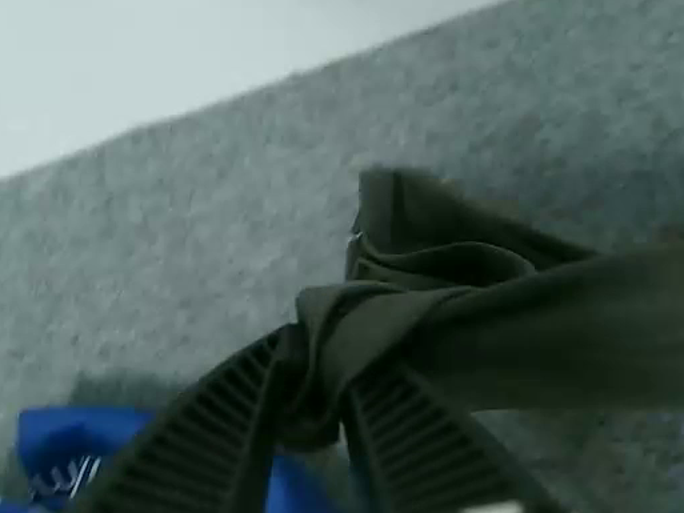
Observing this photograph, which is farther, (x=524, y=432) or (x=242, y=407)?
(x=524, y=432)

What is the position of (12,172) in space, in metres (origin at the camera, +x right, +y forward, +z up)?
(-0.218, 0.401, 0.056)

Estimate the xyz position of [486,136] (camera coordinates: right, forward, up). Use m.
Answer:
(0.082, 0.343, 0.069)

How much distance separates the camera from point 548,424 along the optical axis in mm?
289

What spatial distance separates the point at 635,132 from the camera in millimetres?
327

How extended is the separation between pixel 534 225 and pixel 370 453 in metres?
0.250

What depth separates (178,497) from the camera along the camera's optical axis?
0.278 feet

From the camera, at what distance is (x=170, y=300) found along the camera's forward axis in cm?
34.6

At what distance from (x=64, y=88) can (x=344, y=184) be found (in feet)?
0.573

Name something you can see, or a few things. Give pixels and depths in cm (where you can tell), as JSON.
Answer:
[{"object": "blue shirt", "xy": [67, 469], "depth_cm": 29.9}, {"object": "green shirt", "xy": [563, 321]}]

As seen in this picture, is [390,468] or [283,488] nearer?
[390,468]

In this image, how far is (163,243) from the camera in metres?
0.359

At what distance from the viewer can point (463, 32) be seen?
37.0 centimetres

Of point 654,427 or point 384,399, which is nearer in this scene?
point 384,399

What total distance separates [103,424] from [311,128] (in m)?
0.199

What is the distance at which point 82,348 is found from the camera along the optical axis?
347 millimetres

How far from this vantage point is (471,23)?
0.371 m

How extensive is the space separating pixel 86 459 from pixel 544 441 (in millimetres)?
220
